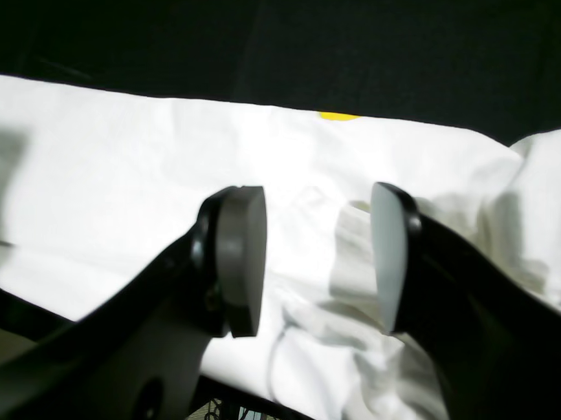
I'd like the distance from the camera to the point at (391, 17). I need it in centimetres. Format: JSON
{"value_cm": 26.8}
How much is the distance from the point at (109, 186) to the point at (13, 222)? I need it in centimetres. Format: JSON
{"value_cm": 8.9}
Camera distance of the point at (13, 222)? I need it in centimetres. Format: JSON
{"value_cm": 31.2}
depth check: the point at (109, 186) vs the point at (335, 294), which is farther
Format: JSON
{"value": "point at (109, 186)"}
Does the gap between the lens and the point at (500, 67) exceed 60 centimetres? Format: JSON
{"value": false}
